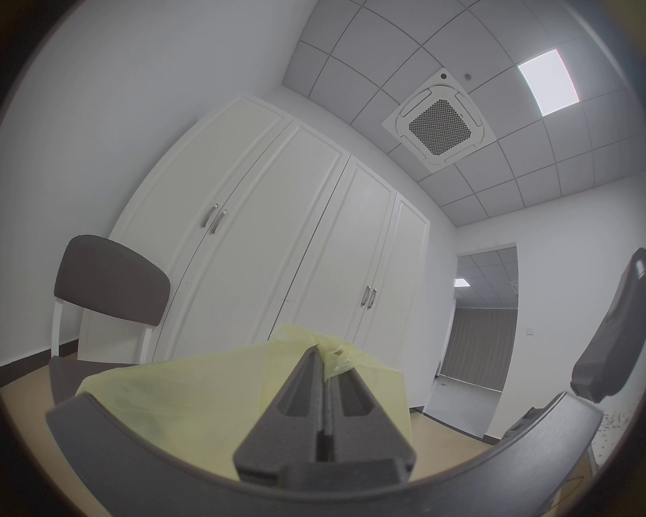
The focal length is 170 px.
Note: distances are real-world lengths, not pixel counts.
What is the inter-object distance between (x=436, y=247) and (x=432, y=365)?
161.7 centimetres

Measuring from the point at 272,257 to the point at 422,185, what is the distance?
2427 mm

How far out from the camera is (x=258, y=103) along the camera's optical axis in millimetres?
753

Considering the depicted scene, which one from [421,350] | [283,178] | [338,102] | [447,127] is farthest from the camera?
[421,350]

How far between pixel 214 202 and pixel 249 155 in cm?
28.3

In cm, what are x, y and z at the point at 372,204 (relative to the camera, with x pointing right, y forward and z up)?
(29.0, 96.8, 32.1)

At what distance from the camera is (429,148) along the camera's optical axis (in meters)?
1.60

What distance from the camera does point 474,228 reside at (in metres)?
2.21

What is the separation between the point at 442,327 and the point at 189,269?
2774 millimetres

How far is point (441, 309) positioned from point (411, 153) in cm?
207.5

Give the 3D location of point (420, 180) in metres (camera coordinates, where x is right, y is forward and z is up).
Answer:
(1.356, 2.114, 1.092)

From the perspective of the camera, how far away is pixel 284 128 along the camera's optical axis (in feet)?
2.62

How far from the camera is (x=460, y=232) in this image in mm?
2432

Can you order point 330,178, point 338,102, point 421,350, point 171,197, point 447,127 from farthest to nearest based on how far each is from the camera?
point 421,350 → point 338,102 → point 447,127 → point 330,178 → point 171,197

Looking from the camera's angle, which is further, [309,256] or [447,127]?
[447,127]

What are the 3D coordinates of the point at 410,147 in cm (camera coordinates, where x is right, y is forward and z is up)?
(103.9, 171.8, 132.5)

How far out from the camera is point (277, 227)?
722 mm

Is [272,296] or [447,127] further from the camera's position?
[447,127]

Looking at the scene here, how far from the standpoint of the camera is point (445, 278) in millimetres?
2163

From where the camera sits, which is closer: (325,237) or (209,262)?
(209,262)

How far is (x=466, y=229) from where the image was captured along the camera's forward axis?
2341 mm

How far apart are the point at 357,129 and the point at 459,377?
7.69 metres

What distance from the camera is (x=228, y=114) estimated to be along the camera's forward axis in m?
0.68
